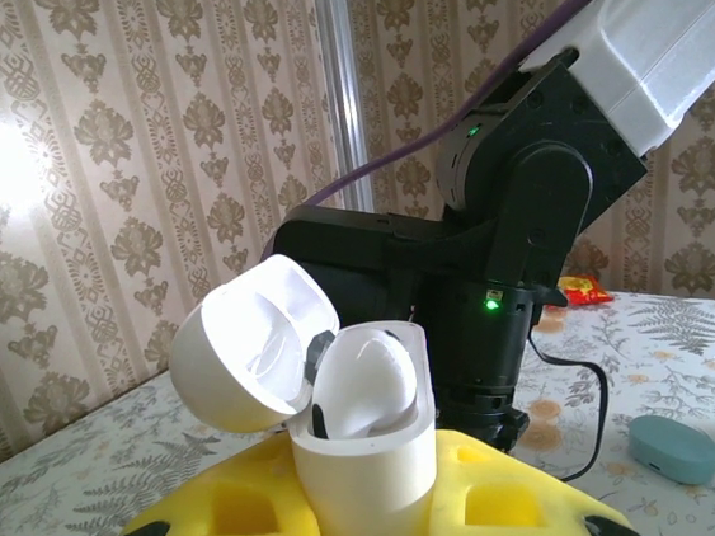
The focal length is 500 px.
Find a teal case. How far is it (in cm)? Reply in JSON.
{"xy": [672, 448], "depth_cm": 35.3}
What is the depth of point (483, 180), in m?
0.20
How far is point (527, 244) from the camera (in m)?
0.19
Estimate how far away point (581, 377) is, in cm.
49.3
